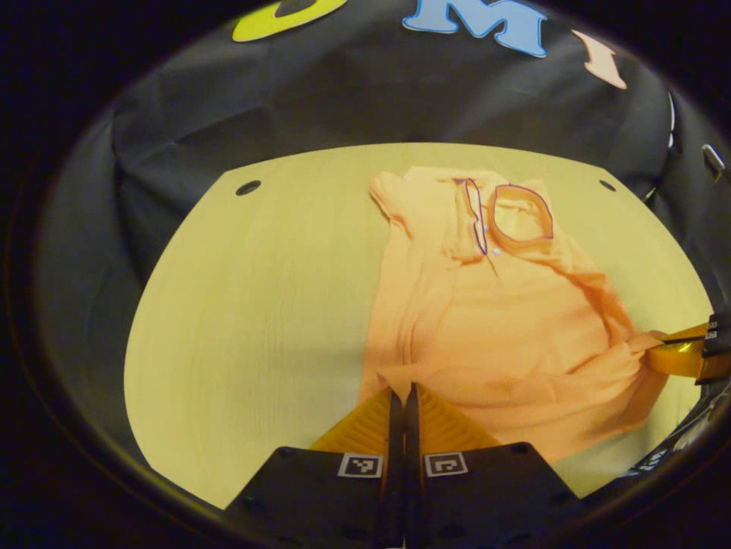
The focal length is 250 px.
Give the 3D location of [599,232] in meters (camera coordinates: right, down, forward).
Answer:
(0.395, -0.085, 0.260)

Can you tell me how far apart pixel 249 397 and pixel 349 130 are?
0.579 meters

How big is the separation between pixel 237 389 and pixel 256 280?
0.135 metres

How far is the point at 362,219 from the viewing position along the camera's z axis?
0.306 m

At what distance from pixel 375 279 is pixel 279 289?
0.336 feet

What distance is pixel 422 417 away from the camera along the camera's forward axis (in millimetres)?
98

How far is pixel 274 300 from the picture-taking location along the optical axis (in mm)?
238

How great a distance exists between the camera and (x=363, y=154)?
46.1cm

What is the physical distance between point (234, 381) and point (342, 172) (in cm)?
40.6

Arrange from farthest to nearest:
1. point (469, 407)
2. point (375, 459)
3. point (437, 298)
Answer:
1. point (437, 298)
2. point (469, 407)
3. point (375, 459)

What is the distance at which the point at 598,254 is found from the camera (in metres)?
0.232

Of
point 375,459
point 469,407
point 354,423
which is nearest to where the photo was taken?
point 375,459

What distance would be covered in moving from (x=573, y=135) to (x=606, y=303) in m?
0.617

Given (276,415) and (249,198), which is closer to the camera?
(276,415)

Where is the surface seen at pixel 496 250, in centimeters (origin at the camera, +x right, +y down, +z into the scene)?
(15.0, -3.2, 24.6)

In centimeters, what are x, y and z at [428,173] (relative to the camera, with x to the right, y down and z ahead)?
(9.8, -19.1, 35.7)

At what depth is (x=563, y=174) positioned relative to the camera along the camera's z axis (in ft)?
1.248

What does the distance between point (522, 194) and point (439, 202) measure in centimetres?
12.7

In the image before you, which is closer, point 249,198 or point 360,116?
point 249,198

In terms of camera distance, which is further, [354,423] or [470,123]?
[470,123]

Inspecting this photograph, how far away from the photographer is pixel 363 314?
21.7 cm

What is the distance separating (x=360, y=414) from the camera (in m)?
0.106

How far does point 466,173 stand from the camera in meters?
0.355
